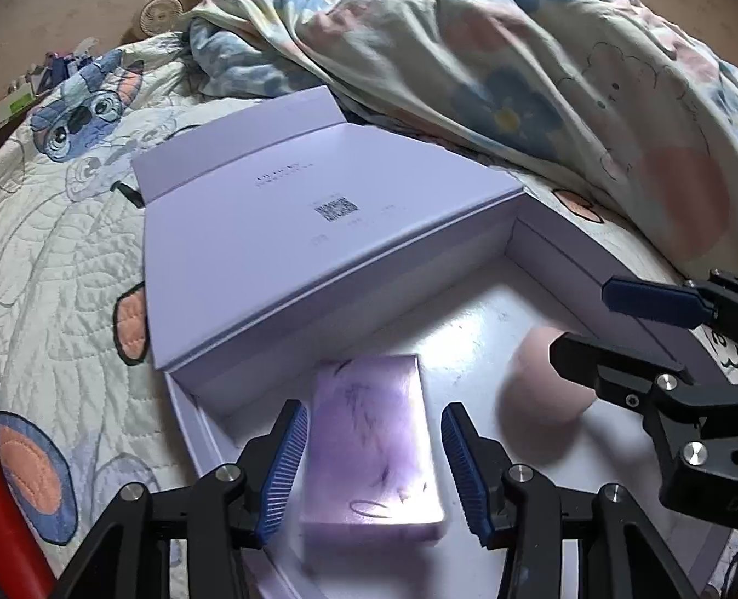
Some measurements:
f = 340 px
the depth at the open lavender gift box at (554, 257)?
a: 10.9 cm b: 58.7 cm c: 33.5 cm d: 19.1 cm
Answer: d
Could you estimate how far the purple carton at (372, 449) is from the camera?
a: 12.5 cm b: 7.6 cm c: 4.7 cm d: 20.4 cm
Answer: a
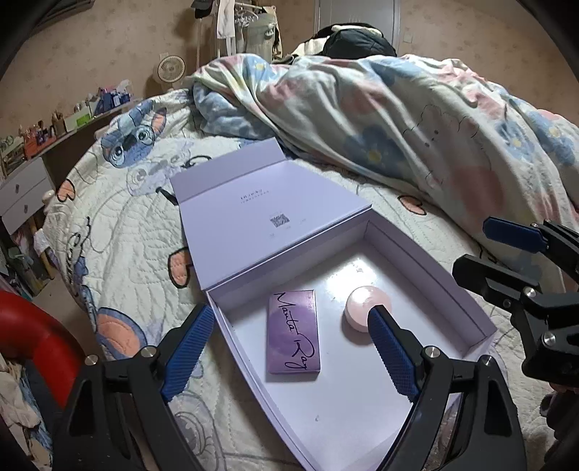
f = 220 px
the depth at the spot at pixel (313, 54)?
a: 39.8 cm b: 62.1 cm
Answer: b
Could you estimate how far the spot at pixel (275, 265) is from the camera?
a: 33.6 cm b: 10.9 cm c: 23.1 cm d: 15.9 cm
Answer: c
